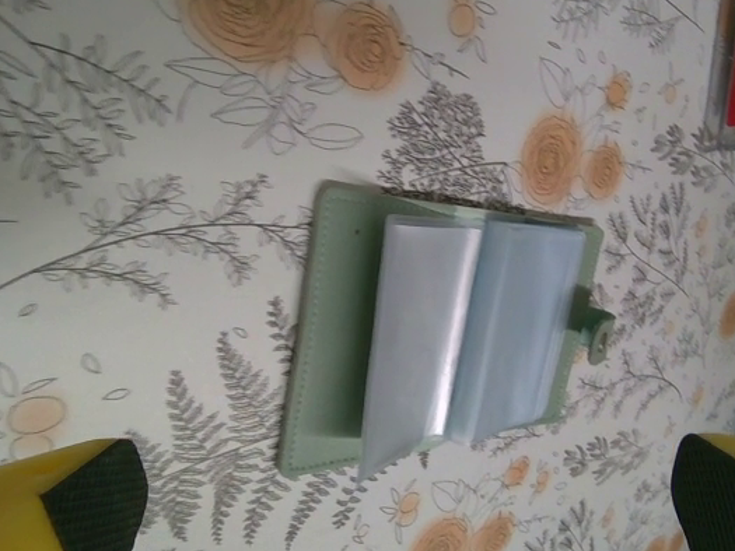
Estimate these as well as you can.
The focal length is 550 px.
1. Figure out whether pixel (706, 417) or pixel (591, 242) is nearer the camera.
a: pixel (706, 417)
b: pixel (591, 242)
b
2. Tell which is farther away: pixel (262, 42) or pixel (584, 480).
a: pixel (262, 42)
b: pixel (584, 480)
b
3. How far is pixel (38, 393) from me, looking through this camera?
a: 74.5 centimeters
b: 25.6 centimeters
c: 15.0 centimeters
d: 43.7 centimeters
c
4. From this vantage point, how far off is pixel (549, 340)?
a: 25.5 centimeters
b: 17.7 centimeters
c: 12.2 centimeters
a
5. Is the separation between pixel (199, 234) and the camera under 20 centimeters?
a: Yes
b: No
a
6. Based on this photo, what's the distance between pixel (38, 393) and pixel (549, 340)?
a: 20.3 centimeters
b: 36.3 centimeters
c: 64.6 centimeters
a
